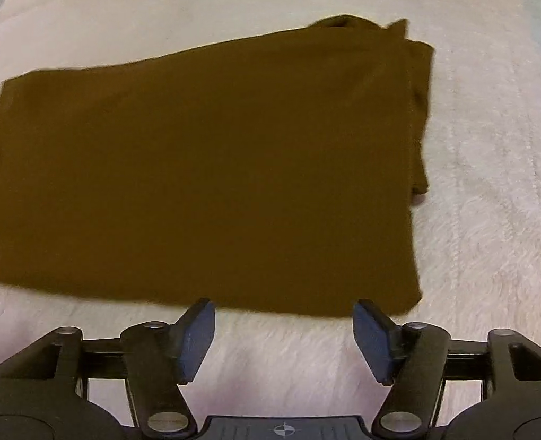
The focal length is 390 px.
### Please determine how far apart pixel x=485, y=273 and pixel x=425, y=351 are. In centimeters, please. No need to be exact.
20cm

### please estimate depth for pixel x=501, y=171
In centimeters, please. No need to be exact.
27cm

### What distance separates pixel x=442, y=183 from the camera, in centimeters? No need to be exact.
27cm

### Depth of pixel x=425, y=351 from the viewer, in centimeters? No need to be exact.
8cm

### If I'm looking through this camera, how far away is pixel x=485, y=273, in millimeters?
241mm

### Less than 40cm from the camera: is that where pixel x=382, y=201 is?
yes

